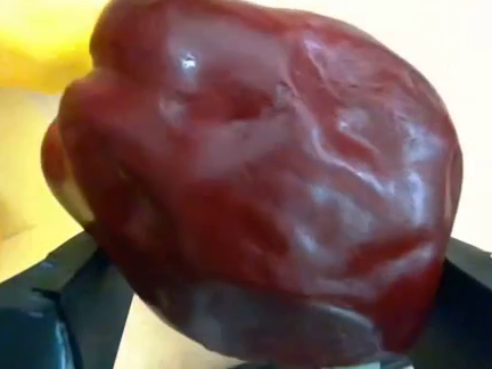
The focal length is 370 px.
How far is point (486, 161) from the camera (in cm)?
25.2
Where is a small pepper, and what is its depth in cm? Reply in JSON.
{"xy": [254, 170], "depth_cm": 6.4}
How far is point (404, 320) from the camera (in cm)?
6.9
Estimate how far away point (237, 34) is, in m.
0.066
